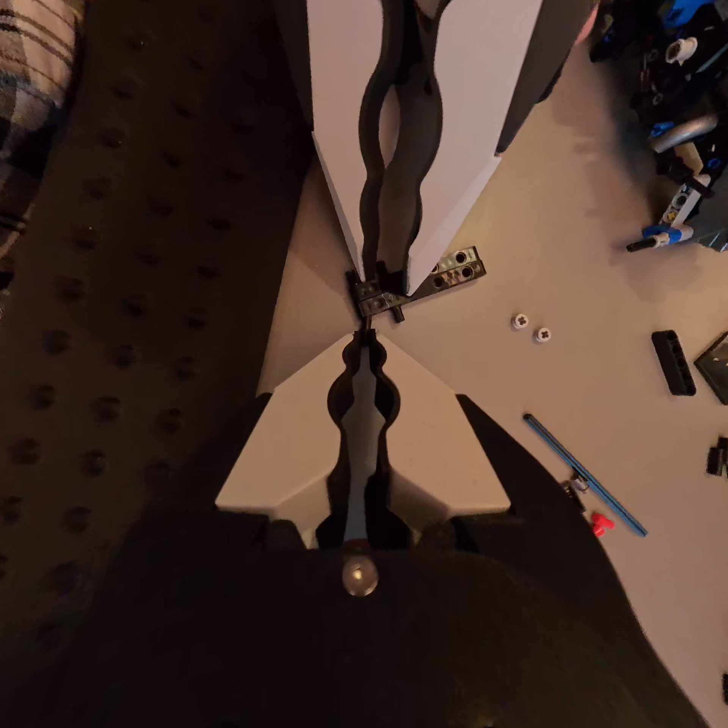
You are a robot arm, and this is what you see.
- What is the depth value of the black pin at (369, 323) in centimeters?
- From the lens, the black pin at (369, 323) is about 15.4 cm away.
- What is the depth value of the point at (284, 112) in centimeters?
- From the lens, the point at (284, 112) is about 13.8 cm away.
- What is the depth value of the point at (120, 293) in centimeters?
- From the lens, the point at (120, 293) is about 12.4 cm away.
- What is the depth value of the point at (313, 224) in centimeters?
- From the lens, the point at (313, 224) is about 15.6 cm away.
